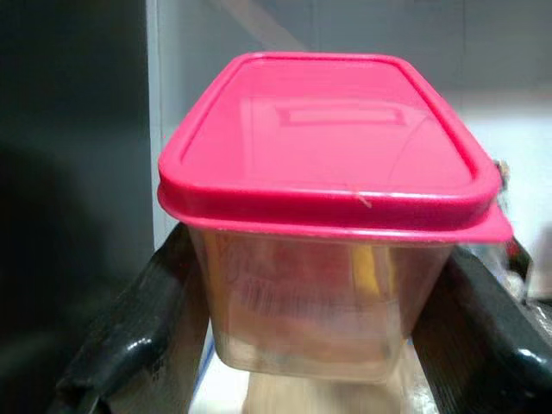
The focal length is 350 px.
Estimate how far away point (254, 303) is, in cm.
7.8
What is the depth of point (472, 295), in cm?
6.3
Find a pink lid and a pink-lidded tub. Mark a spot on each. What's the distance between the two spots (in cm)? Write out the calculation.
Pink lid: at (299, 144), depth ~ 6.9 cm
Pink-lidded tub: at (326, 181), depth ~ 5.7 cm
Gap across the image ~ 0.9 cm
Depth gap = 6.9 - 5.7 = 1.2 cm
Total distance = sqrt(gap across the image**2 + depth gap**2) = sqrt(0.9**2 + 1.2**2) = 1.5 cm
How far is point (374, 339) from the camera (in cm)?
8.1
